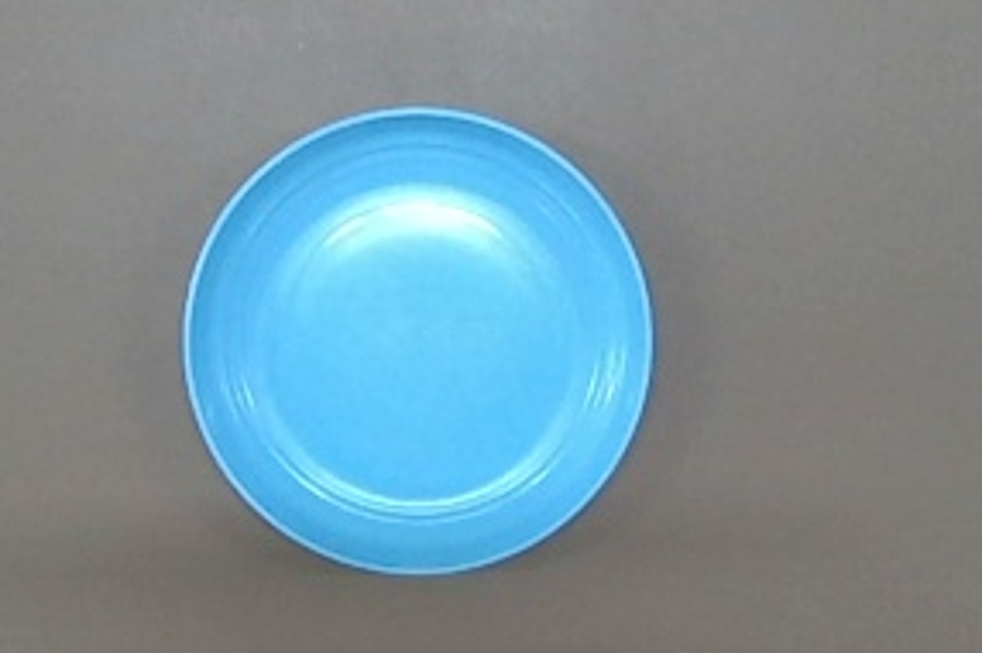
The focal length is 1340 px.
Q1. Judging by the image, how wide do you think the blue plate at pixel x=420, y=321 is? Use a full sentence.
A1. The real width of the blue plate at pixel x=420, y=321 is roughly 19.7 centimeters.

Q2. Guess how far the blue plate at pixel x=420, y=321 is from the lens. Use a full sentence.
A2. The depth of the blue plate at pixel x=420, y=321 is 57.9 centimeters.

